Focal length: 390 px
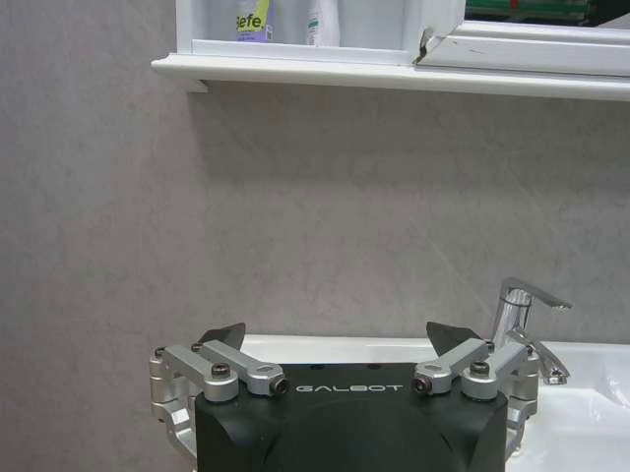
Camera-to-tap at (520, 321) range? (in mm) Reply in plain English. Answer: About 527 mm.
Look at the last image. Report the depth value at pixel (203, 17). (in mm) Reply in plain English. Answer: Estimated at 482 mm.
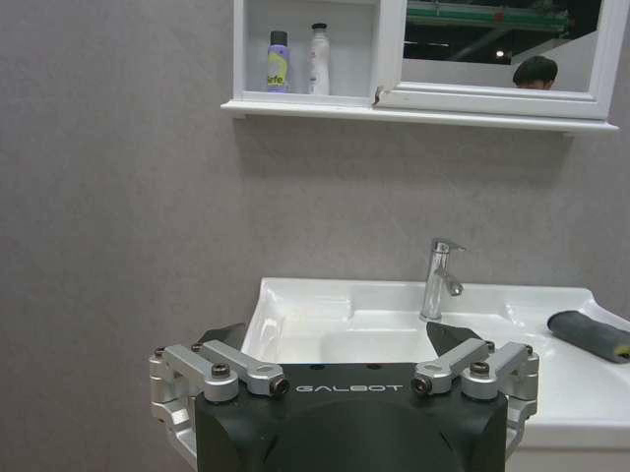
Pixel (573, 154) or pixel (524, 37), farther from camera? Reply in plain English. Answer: Looks like pixel (573, 154).
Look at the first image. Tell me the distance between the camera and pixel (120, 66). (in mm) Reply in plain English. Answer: Looks like 538 mm.
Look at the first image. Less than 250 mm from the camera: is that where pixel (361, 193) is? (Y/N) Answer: N
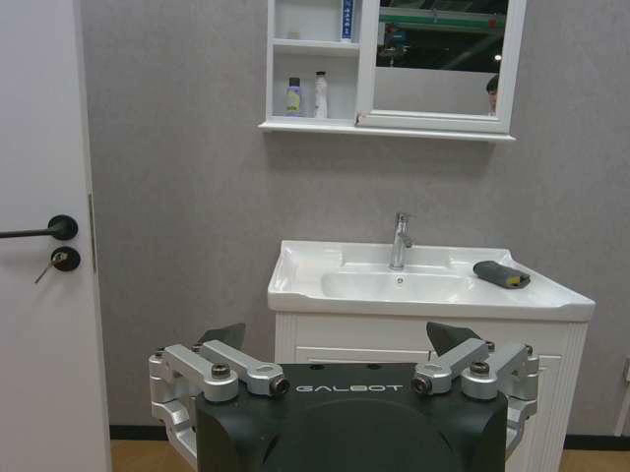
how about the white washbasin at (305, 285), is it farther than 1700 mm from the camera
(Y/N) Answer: N
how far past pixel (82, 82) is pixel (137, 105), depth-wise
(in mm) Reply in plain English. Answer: 557 mm.
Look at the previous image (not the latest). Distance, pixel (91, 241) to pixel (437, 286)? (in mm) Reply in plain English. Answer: Around 807 mm.
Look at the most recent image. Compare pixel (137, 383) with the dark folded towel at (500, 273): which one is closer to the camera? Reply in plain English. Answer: The dark folded towel at (500, 273), I think.
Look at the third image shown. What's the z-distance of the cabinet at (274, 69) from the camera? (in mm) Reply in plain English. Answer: I'd say 1250 mm.
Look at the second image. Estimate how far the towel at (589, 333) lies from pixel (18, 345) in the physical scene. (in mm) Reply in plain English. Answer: Close to 1295 mm.
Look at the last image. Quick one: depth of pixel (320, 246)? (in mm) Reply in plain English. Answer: Roughly 1342 mm.
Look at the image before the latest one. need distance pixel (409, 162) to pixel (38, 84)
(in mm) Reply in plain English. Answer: About 836 mm.
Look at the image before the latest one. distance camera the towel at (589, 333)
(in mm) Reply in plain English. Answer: 765 mm.
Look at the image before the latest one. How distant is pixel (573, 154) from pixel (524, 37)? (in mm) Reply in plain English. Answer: About 306 mm, straight-line.
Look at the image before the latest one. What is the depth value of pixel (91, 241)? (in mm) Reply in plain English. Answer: Looks like 903 mm.
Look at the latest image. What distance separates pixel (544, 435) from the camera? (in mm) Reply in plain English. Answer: That's 1006 mm.
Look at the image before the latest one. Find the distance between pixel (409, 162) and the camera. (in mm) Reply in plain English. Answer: 891 mm.
